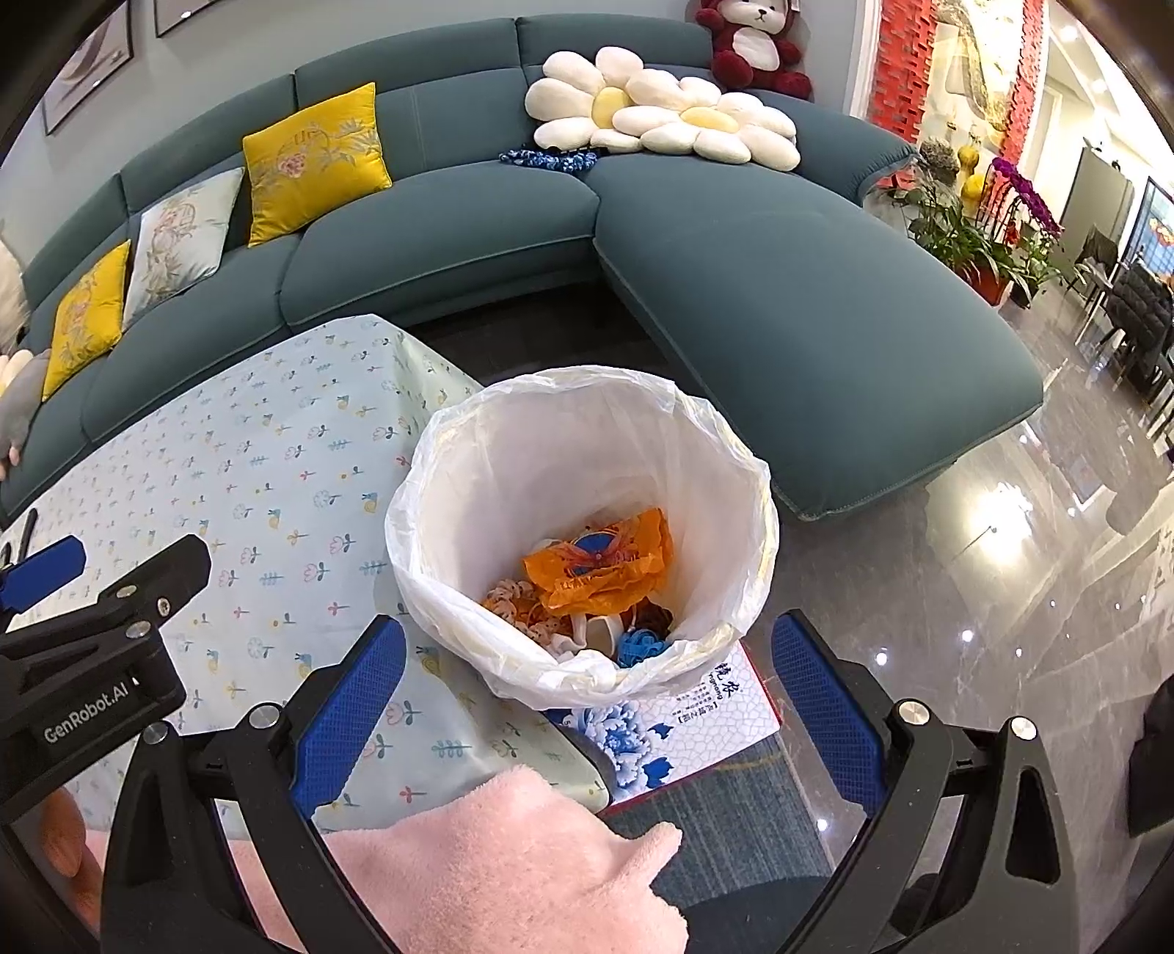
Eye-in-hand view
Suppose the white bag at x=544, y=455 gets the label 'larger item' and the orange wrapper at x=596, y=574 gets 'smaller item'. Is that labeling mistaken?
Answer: No
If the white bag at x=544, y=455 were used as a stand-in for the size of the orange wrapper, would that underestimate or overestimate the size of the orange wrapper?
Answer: Overestimate
